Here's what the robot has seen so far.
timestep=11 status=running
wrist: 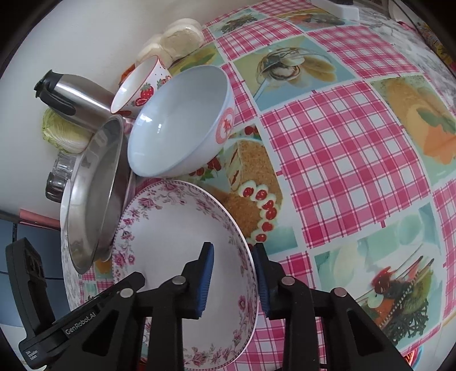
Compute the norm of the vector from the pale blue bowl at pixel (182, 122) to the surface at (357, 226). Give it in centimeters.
18 centimeters

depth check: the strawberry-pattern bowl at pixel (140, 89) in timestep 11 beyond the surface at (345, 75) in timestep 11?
yes

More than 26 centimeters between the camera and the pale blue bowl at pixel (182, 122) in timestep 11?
no

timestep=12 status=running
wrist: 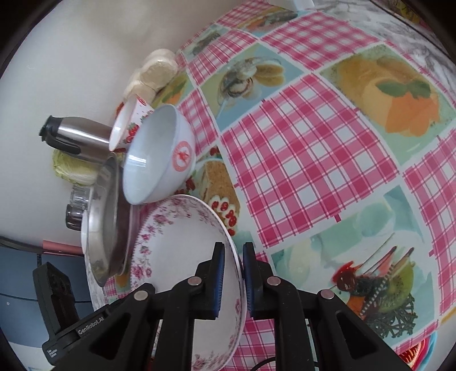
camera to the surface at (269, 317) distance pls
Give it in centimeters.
7 centimeters

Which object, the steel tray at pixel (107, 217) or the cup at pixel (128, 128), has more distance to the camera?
the steel tray

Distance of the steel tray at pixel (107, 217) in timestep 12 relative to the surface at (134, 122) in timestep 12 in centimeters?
20 centimeters

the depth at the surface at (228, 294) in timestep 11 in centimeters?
12 centimeters

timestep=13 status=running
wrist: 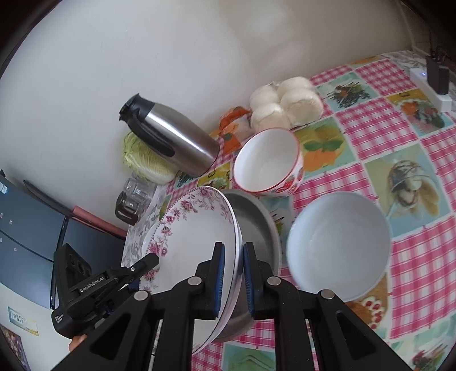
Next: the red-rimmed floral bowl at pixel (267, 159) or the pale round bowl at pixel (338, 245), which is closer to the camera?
the pale round bowl

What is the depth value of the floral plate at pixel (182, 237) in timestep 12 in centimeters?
18 centimeters

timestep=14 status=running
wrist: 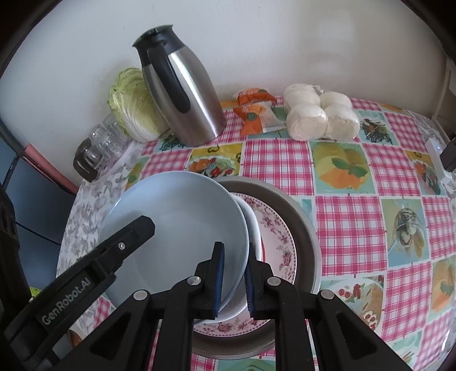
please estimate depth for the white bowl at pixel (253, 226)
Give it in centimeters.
15 centimeters

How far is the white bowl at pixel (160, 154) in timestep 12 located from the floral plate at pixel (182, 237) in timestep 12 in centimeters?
11 centimeters

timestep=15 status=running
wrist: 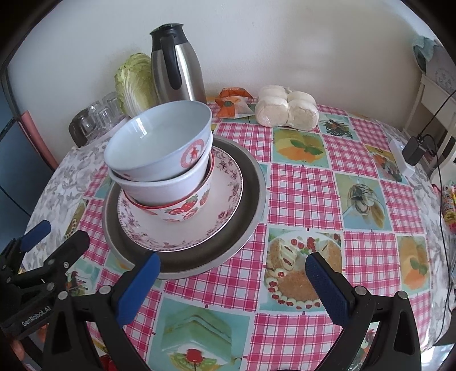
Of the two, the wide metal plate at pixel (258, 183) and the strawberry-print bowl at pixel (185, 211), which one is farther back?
the wide metal plate

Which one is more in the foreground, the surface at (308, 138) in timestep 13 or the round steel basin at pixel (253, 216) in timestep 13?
the round steel basin at pixel (253, 216) in timestep 13

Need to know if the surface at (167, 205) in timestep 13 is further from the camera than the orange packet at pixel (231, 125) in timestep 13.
yes

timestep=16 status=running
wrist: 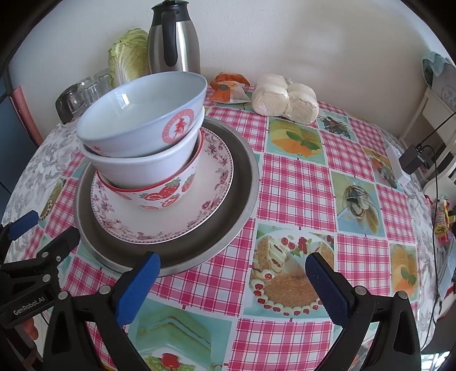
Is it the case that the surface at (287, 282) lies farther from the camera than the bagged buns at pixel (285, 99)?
no

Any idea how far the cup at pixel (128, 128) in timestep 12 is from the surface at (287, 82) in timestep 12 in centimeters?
23 centimeters

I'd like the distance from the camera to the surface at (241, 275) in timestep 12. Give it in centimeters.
11 centimeters

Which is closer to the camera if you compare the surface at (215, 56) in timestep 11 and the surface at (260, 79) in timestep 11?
the surface at (260, 79) in timestep 11

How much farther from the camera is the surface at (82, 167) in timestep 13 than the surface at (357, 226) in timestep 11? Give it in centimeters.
61 centimeters

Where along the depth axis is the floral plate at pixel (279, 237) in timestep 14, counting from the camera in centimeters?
20 centimeters

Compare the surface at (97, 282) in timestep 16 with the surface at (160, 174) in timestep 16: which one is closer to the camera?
the surface at (160, 174) in timestep 16

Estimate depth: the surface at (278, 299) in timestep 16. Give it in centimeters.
17 centimeters

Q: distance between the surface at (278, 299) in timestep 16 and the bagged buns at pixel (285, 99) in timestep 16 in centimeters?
35 centimeters

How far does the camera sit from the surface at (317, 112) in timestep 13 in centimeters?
26 centimeters

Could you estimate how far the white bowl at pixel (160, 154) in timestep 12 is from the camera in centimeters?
20 centimeters

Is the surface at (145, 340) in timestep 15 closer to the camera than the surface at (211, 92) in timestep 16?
yes

